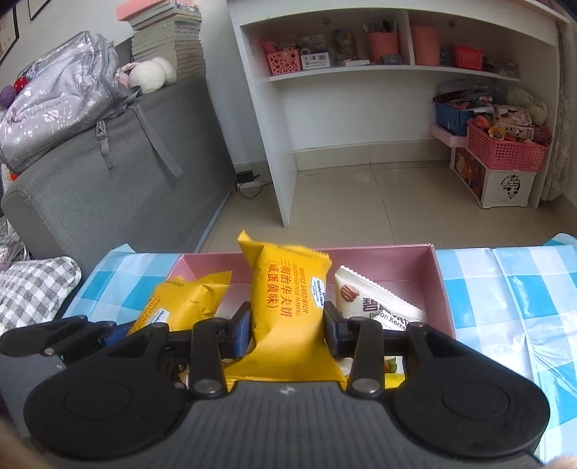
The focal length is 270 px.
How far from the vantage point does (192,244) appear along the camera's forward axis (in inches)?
30.15

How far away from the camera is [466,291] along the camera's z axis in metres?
0.213

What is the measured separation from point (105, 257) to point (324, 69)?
2.640 feet

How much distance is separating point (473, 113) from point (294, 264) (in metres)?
0.957

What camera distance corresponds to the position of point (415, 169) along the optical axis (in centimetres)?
101.2

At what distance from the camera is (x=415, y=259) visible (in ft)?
0.708

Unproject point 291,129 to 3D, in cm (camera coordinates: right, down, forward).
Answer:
(2.4, -48.6, 105.5)

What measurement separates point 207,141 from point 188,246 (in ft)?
1.264

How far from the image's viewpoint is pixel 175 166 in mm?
629

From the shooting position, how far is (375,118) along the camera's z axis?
0.978 metres

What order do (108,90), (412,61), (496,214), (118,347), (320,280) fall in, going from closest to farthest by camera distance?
(118,347) → (320,280) → (108,90) → (412,61) → (496,214)

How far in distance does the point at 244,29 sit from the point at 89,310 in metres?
0.693

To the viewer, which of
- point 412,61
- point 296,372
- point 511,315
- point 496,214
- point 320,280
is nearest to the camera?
point 296,372

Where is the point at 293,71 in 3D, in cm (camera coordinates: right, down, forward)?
(2.5, -57.6, 75.6)

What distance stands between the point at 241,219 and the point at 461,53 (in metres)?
1.016

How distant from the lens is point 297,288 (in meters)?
0.128

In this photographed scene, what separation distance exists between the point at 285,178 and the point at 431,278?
2.528ft

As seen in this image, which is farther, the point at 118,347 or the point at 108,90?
the point at 108,90

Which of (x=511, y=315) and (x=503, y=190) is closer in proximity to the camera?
(x=511, y=315)

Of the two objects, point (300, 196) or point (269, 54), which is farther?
point (300, 196)

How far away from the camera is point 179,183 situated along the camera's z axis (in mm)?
708

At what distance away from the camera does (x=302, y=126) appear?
1.043 metres

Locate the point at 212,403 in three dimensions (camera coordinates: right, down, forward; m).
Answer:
(-0.016, 0.035, 0.050)
